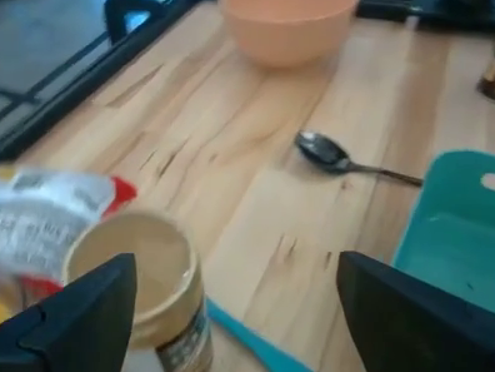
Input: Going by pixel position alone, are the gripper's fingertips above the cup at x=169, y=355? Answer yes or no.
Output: yes
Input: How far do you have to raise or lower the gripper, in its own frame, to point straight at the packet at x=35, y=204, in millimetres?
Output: down by 46 mm
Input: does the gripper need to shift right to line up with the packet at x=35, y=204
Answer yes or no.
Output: no
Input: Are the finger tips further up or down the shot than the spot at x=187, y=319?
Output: up
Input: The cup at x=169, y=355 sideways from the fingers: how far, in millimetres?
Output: left by 27 mm
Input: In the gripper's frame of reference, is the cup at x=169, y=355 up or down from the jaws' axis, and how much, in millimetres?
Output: down by 72 mm
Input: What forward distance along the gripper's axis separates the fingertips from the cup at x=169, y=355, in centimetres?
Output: 5.1 cm
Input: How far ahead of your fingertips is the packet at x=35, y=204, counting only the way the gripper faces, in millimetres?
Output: 174 mm
